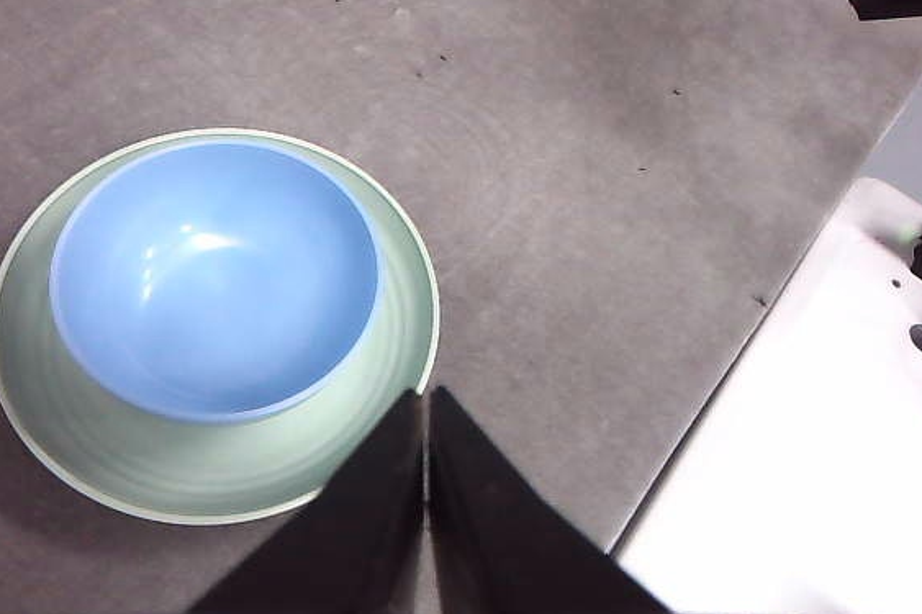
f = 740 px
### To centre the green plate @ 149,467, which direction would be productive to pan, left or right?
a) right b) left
b)

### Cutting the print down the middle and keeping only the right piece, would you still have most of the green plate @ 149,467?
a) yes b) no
b)

